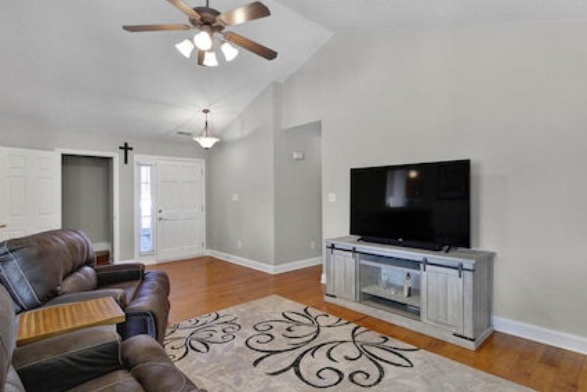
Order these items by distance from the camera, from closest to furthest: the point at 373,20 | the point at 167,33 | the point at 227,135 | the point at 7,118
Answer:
1. the point at 373,20
2. the point at 167,33
3. the point at 7,118
4. the point at 227,135

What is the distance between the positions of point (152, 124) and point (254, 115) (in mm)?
1744

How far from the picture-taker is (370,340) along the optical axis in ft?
9.66

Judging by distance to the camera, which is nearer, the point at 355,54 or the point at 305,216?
the point at 355,54

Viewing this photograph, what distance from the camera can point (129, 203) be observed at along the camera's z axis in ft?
21.1

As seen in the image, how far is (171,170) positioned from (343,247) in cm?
425

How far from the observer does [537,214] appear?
278 centimetres

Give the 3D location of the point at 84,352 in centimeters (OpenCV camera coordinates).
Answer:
(-93, 71, 166)

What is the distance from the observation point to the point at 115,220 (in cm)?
624

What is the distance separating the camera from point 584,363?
2404mm

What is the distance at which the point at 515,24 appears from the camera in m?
2.90

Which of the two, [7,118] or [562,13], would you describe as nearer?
[562,13]

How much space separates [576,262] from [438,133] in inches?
66.2

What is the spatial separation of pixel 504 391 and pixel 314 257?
4103 mm

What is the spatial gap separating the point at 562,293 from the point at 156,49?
5039 mm

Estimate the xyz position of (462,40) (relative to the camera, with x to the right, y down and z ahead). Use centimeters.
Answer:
(169, -154, 326)

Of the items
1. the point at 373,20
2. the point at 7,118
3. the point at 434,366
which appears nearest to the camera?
the point at 434,366

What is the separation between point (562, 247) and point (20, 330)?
12.2 feet

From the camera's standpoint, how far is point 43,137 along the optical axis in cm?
569

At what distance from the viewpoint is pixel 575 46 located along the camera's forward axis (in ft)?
8.46

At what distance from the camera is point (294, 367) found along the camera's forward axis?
2.55 m

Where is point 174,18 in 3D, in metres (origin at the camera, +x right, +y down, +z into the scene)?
(-1.31, -2.01, 4.06)

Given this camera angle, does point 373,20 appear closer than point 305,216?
Yes
